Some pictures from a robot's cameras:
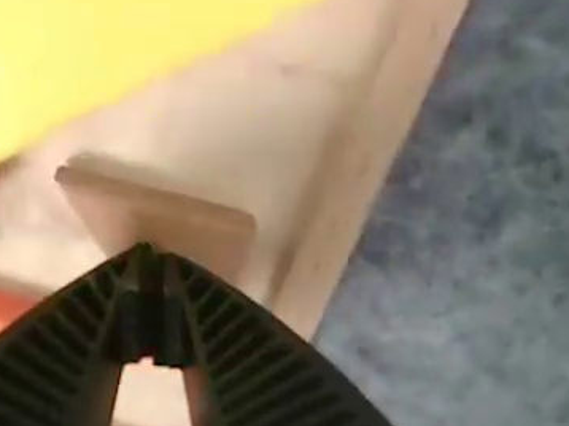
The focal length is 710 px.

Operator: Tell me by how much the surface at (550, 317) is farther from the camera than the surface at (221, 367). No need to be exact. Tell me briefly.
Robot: Approximately 0.04m.
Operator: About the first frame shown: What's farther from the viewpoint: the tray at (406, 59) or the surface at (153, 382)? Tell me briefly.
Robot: The farther one is the surface at (153, 382).
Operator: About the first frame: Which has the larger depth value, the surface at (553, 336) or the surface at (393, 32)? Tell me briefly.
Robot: My answer is the surface at (553, 336).
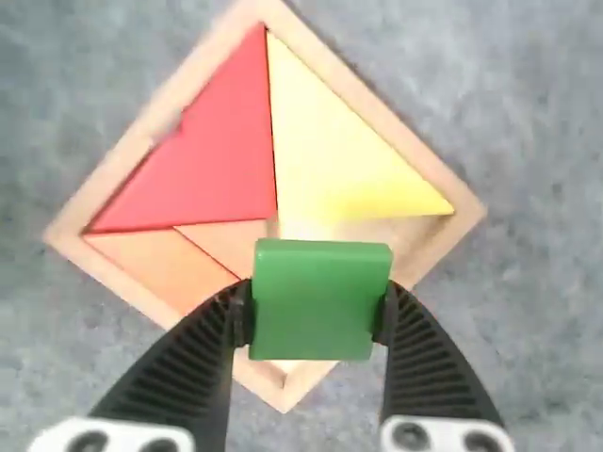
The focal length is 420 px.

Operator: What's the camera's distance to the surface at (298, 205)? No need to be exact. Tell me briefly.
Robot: About 0.16m.
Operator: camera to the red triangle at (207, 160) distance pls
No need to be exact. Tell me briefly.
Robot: Estimated at 0.16m.
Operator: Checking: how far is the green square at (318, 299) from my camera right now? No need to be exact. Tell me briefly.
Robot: 0.12m.
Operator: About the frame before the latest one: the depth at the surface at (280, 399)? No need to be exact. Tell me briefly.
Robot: The surface at (280, 399) sits about 0.10m away.
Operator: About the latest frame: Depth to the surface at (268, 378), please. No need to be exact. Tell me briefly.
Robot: 0.18m, roughly.
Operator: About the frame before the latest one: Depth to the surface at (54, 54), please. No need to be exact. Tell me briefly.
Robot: Around 0.11m.
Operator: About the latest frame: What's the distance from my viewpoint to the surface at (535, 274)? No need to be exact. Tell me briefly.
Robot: Estimated at 0.18m.
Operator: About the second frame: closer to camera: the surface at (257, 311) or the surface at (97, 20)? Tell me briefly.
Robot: the surface at (257, 311)
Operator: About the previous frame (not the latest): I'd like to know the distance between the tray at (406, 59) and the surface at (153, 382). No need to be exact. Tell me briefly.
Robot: Around 0.08m.
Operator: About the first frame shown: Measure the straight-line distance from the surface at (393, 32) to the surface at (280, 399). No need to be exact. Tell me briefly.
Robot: Around 0.06m, point to point.
